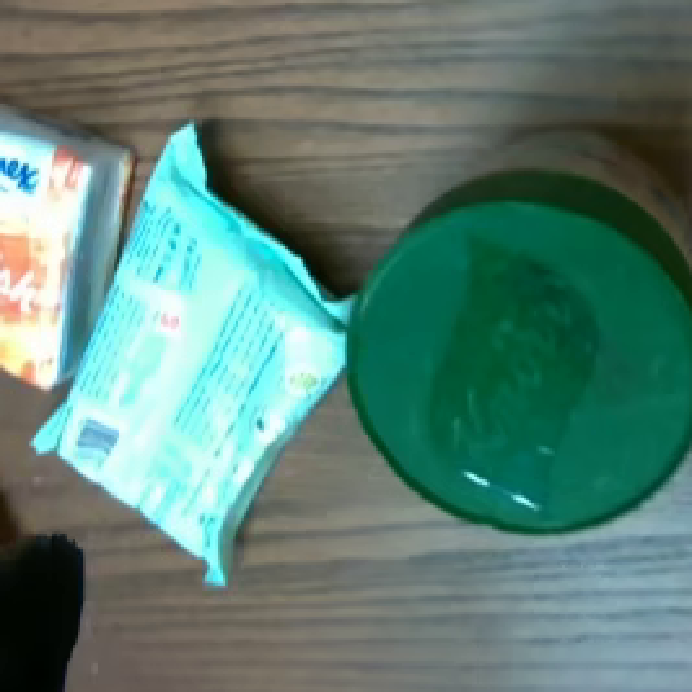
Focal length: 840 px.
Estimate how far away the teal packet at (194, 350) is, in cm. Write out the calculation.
Real size ~ 6.7 cm
Endpoints: (107, 302), (307, 412)
Size in pixels = sqrt((307 - 107)**2 + (412 - 302)**2) = 228 px
Depth = focal length * real size / size in pixels = 840 * 6.7 / 228 = 24.7 cm
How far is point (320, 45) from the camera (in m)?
0.23
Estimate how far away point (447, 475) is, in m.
0.16
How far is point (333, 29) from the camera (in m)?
0.23
